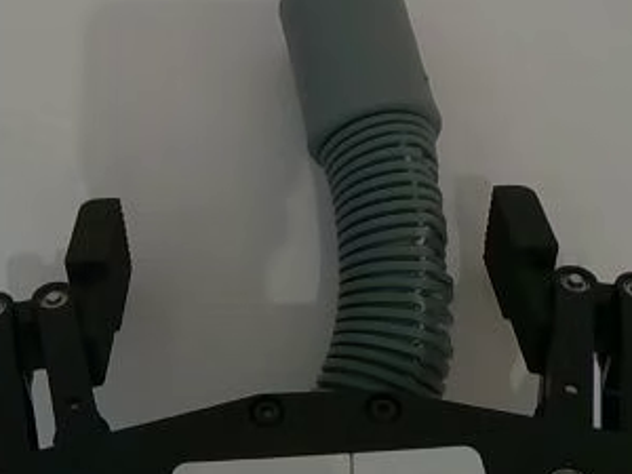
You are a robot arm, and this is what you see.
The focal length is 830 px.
Operator: what is distance of the spot at <352, 432> to the camera
Robot: About 119mm from the camera.
Operator: When you look at this photo, can you tell me which of the two, the spot at <525, 428> or the spot at <262, 218>, is positioned farther away from the camera that took it?
Robot: Looks like the spot at <262, 218>.
Operator: Estimate how far from the lens the spot at <106, 171> is.
Robot: The camera is 186mm from the spot at <106, 171>.
Operator: How far back from the lens is the spot at <523, 369>?
Robot: 175mm from the camera.
Operator: what is distance of the spot at <468, 268> to the camera
Robot: Depth: 182mm.
Operator: Tell me the distance from the viewpoint to the spot at <403, 357>.
Robot: Maybe 156mm.
